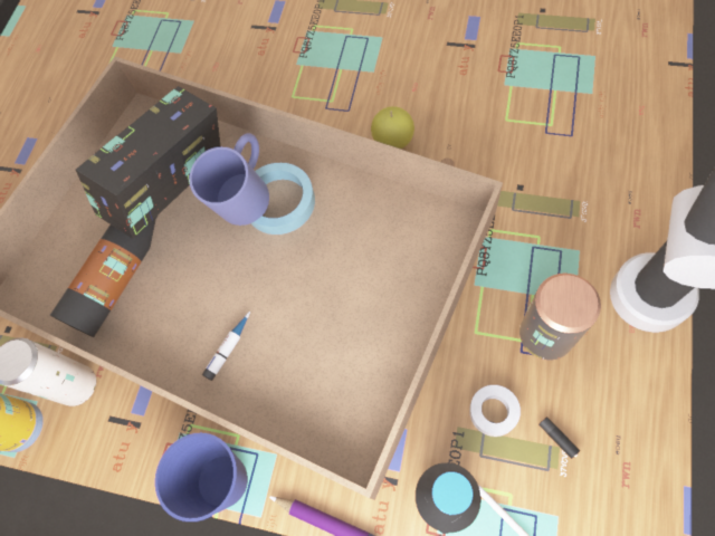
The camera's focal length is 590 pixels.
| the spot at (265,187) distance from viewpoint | 31.0 in. |
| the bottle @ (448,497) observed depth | 17.7 in. |
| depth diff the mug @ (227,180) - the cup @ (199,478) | 4.6 in. |
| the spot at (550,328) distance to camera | 24.1 in. |
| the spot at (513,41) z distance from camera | 35.7 in. |
